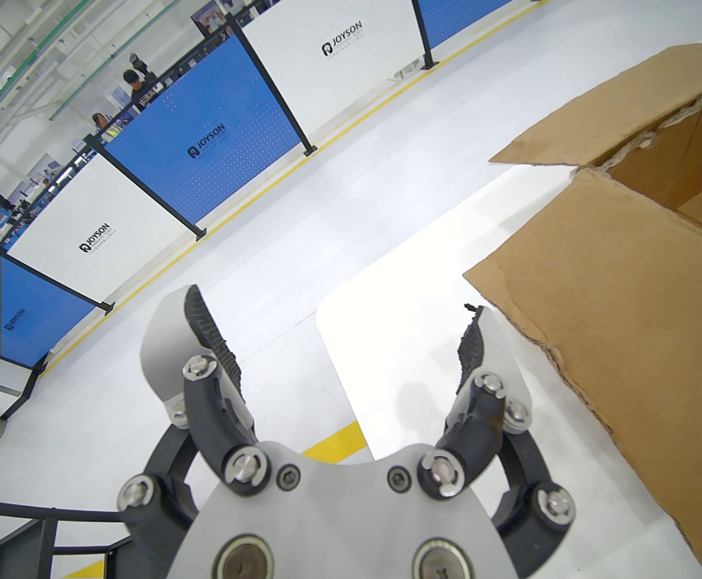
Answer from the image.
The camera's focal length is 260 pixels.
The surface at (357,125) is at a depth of 2.410 m.
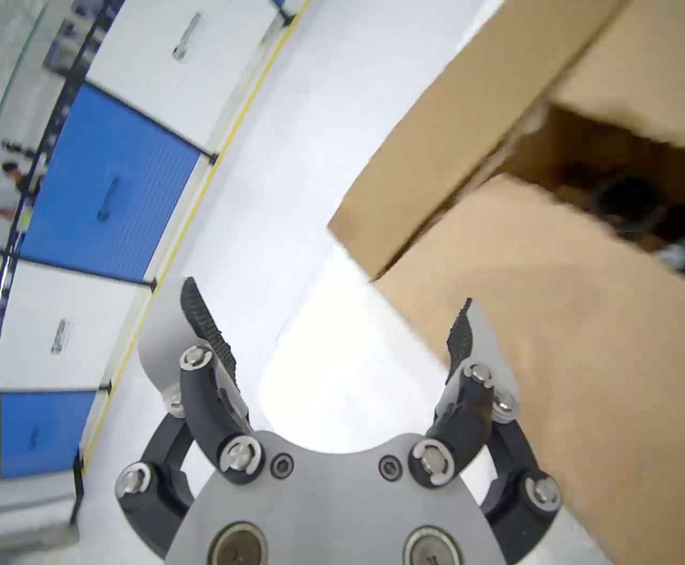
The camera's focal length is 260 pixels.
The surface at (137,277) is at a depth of 2.467 m.
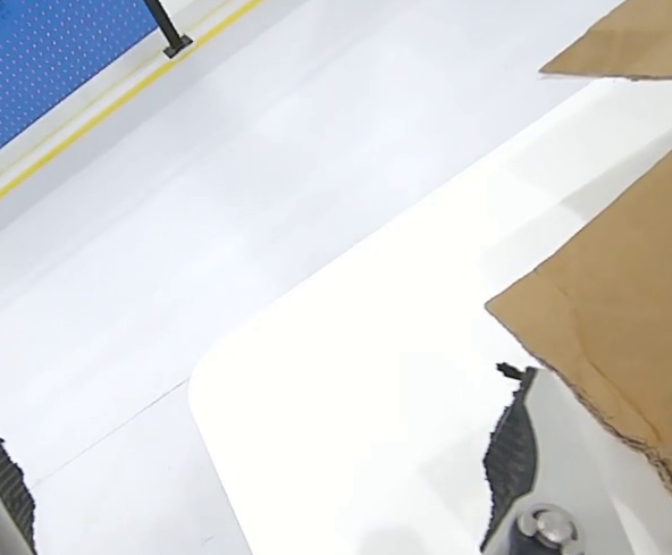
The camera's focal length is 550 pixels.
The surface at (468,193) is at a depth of 0.465 m.
